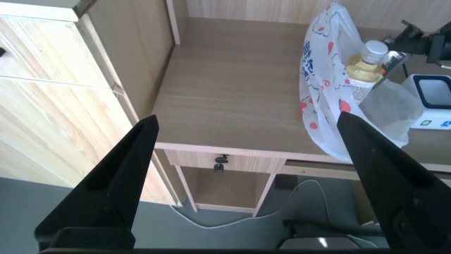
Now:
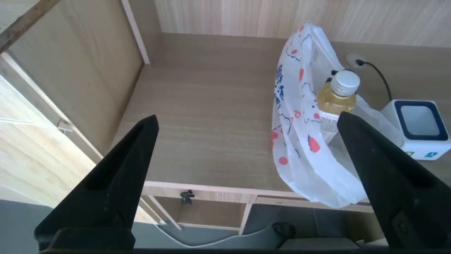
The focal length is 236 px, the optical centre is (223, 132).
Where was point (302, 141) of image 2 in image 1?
[333, 106]
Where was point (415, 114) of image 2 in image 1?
[432, 87]
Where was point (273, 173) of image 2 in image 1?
[303, 139]
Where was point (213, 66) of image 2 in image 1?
[239, 47]
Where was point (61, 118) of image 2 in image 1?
[115, 82]
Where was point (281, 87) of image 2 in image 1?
[310, 60]
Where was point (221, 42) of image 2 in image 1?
[245, 26]
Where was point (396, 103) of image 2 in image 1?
[414, 77]
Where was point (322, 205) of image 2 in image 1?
[344, 173]
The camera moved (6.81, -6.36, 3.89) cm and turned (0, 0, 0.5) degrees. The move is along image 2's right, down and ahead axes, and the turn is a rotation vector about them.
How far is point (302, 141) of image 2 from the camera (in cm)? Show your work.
Match in image 1: (333, 106)
Lens distortion: small
Without the rotation = (333, 106) rotated by (0, 0, -0.5) degrees = (333, 105)
Parallax in y = 105 - 141 = -36 px
Pixels from centre = 105 - 132 = -27 px
Depth = (focal length × move down - pixels from centre × move ahead) / parallax = (236 × (-6.36) - (-27) × 3.89) / (-36) = (-1500.96 - (-105.03)) / (-36) = -1395.93 / (-36) = 38.8 cm
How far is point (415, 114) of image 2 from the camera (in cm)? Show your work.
Match in image 1: (432, 87)
Lens distortion: small
Without the rotation = (432, 87) rotated by (0, 0, -0.5) degrees = (432, 85)
Parallax in y = 85 - 114 = -29 px
Pixels from centre = 85 - 132 = -47 px
Depth = (focal length × move down - pixels from centre × move ahead) / parallax = (236 × (-6.36) - (-47) × 3.89) / (-29) = (-1500.96 - (-182.83)) / (-29) = -1318.13 / (-29) = 45.5 cm
